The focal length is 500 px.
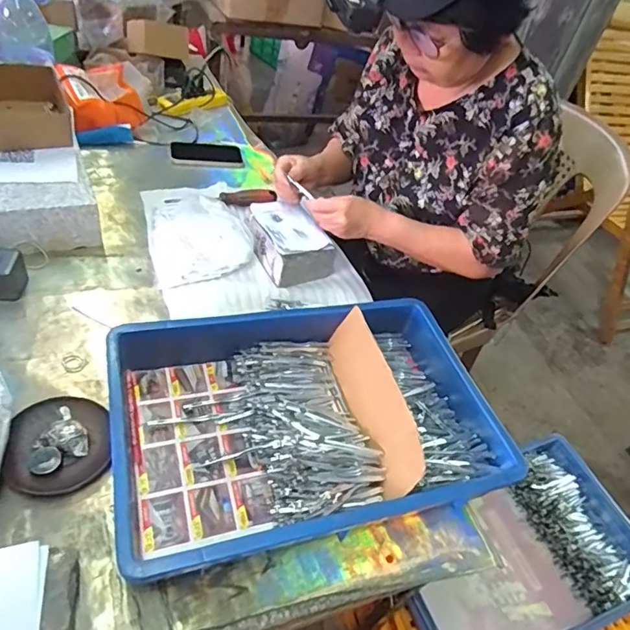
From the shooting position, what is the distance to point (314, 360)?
689 mm

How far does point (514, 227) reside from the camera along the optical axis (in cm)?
77.8

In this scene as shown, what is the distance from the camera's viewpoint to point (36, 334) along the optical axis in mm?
645

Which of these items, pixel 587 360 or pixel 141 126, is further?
pixel 587 360

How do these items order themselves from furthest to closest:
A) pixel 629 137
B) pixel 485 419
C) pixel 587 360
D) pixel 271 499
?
pixel 629 137 → pixel 587 360 → pixel 485 419 → pixel 271 499

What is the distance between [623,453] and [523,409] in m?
0.268

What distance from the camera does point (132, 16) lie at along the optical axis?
1286 mm

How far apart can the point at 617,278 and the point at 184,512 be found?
1549 mm

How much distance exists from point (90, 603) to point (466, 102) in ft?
2.558

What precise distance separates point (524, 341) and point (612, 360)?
0.955ft

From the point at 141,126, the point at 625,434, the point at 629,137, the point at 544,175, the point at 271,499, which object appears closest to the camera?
the point at 271,499

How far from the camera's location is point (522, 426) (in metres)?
1.382

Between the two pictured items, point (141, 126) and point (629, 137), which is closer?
point (141, 126)

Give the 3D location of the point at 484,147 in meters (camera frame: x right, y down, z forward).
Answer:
(0.247, -0.244, 0.731)

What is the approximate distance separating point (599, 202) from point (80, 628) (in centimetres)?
104.3

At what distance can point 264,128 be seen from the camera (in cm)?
206.4

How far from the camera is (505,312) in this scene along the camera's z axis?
3.513ft

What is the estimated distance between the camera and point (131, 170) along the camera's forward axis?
950 mm

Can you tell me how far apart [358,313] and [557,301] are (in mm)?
1277

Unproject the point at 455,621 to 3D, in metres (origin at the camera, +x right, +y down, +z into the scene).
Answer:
(0.205, 0.448, 0.732)

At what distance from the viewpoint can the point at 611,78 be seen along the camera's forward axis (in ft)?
5.723

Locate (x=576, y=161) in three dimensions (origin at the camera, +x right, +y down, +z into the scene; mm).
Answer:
(519, -304, 995)

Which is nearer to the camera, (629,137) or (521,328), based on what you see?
(521,328)
